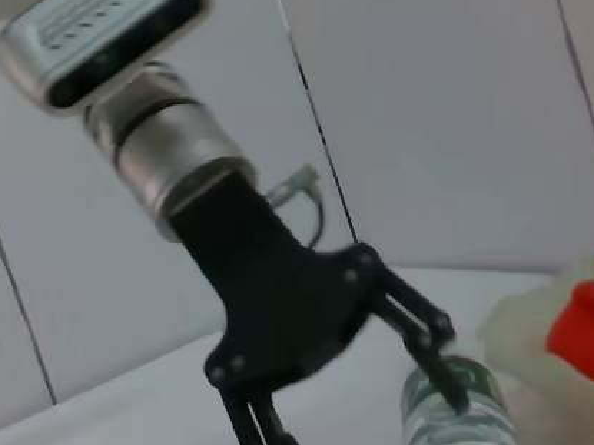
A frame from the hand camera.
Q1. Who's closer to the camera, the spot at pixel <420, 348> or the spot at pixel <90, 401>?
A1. The spot at pixel <420, 348>

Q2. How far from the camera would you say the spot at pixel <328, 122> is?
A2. 103.9 centimeters

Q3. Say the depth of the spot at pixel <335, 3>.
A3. 94.6 centimeters

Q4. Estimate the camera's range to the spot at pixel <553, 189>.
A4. 79.5 centimeters

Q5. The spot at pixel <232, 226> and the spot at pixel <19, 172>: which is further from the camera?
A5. The spot at pixel <19, 172>

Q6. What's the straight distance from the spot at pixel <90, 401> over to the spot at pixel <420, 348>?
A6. 54.5 centimeters

